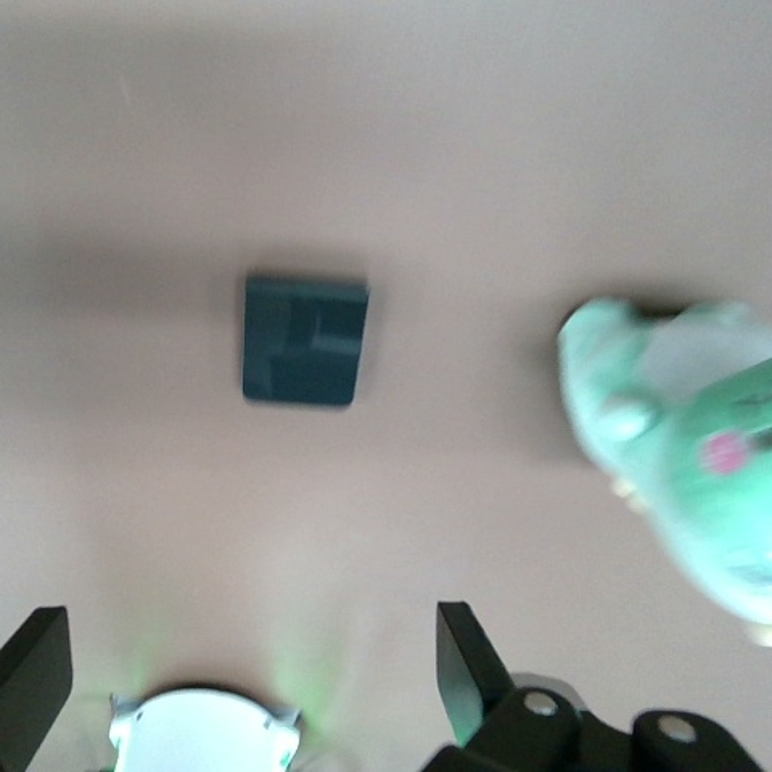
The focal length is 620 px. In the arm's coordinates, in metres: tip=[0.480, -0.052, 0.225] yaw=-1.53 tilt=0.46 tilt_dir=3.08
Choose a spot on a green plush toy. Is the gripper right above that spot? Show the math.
Green plush toy: at (685, 402)
Going straight down, the gripper lands at: (291, 273)
Error right in the image: about 0.177 m
Error up in the image: about -0.013 m
Image right, in the arm's axes = (cos(yaw), sin(yaw)) = (cos(-1.53), sin(-1.53)) = (0.041, -0.999)
Image up, in the arm's axes = (-sin(yaw), cos(yaw)) = (0.999, 0.041)
Move = error right * image right + error up * image up = 0.177 * (0.041, -0.999) + (-0.013) * (0.999, 0.041) = (-0.006, -0.177) m
New position = tip + move = (0.480, -0.052) + (-0.006, -0.177) = (0.474, -0.229) m
Distance to move = sqrt((-0.006)^2 + (-0.177)^2) = 0.177 m
Lined up (within 0.02 m)? 0.177 >= 0.02, so no
